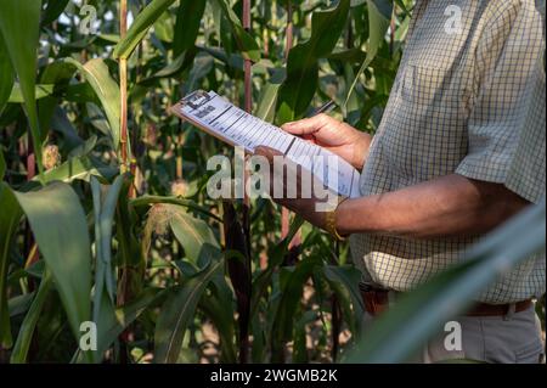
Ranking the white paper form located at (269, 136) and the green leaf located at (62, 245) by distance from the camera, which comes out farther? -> white paper form
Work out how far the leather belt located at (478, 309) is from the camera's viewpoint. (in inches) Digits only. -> 68.6
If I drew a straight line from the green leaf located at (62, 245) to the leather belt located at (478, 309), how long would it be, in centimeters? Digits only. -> 59.4
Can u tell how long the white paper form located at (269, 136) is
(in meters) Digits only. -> 0.284
